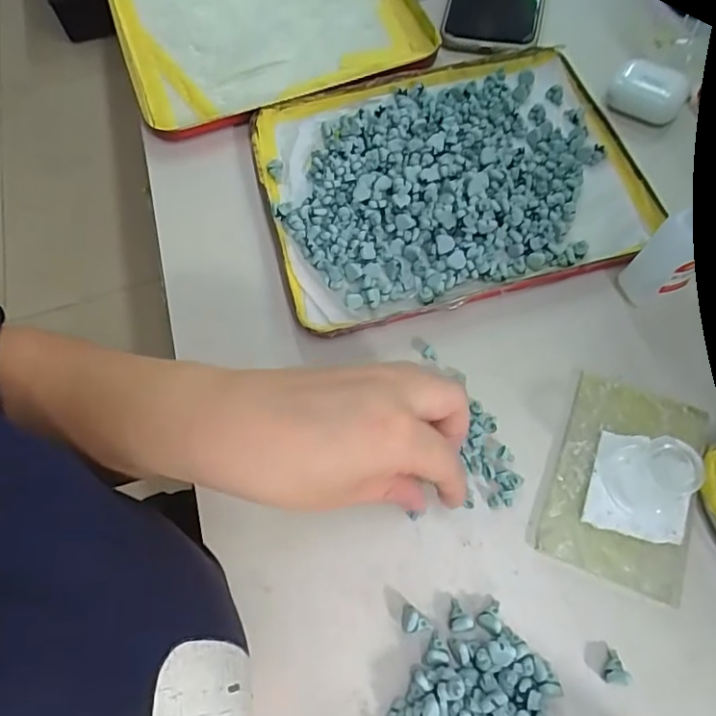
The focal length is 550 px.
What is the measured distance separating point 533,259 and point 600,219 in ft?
0.201

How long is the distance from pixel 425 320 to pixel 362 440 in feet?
0.452

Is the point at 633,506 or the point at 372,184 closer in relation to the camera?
the point at 633,506

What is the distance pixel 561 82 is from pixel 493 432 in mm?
286

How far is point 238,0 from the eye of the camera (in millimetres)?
513

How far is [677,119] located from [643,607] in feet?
1.132

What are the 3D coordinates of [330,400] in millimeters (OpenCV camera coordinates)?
(-11, 18, 226)

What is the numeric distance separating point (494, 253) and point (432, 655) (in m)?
0.233

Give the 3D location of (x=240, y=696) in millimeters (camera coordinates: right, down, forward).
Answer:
(-46, 132, 215)

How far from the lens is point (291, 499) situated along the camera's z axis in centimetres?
22.8

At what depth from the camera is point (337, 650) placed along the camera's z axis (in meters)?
0.268

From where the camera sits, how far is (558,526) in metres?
0.285

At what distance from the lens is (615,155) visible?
0.388 metres

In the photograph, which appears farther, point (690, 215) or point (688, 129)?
point (688, 129)

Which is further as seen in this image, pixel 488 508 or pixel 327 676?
pixel 488 508

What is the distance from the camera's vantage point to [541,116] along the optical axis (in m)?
0.409

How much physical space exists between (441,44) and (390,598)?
415 millimetres

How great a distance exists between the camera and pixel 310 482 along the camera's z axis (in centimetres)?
22.3

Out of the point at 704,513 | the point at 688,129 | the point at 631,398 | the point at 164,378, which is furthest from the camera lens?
the point at 688,129

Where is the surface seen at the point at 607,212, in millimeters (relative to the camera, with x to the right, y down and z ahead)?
(169, -98, 372)

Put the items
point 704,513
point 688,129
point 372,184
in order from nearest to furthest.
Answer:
point 704,513 < point 372,184 < point 688,129

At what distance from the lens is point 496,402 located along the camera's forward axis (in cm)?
31.9

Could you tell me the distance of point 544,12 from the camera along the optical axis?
0.448 m
